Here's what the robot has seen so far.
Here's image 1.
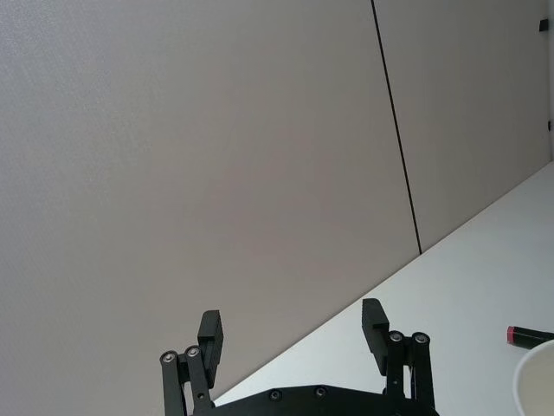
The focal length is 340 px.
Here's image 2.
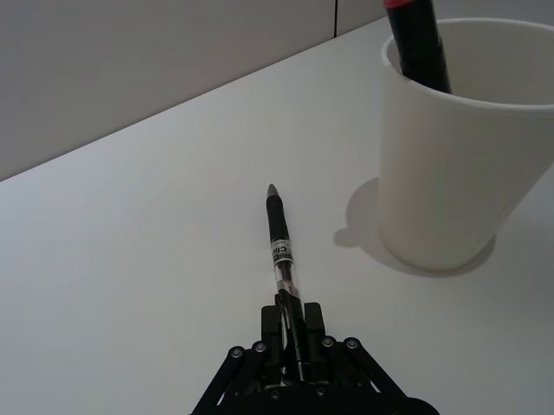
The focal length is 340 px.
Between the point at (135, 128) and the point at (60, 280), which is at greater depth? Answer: The point at (135, 128)
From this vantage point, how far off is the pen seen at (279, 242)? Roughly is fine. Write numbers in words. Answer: Twenty-two centimetres
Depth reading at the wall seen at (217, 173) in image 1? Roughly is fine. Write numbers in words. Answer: Thirty-four centimetres
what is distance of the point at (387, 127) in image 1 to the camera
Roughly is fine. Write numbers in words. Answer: Forty-five centimetres
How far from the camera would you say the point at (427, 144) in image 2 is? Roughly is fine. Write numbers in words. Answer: Fourteen centimetres
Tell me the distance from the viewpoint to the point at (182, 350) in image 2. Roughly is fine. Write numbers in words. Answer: Nineteen centimetres
